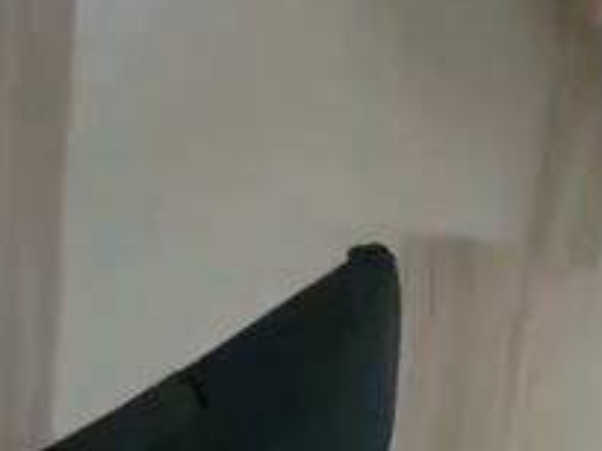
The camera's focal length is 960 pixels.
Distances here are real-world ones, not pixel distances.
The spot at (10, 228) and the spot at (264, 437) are 12 cm apart.
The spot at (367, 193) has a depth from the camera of 18 cm.
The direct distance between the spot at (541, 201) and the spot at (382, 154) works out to 3 cm.
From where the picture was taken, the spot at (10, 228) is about 18 cm away.
